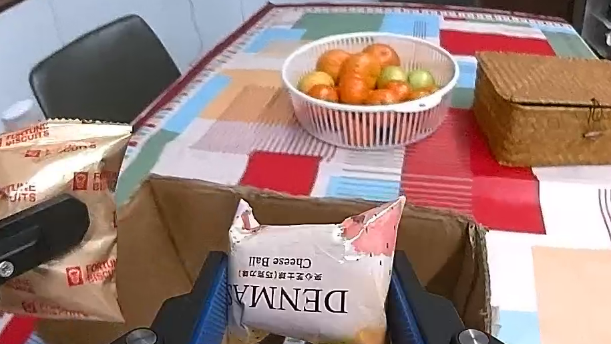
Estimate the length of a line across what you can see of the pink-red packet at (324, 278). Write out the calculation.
True size ≈ 4.0 cm
Opposite edges: (229, 273), (389, 283)
Apparent size = √((389 − 229)² + (283 − 273)²) = 160 px
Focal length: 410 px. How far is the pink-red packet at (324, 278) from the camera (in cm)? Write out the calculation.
Distance = focal length × true size ÷ apparent size = 410 × 4.0 ÷ 160 = 10.2 cm
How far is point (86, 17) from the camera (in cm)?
108.0
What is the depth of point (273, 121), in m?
0.627
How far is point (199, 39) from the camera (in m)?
1.705
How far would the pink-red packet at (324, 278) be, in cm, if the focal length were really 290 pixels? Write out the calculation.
Distance = focal length × true size ÷ apparent size = 290 × 4.0 ÷ 160 = 7.2 cm
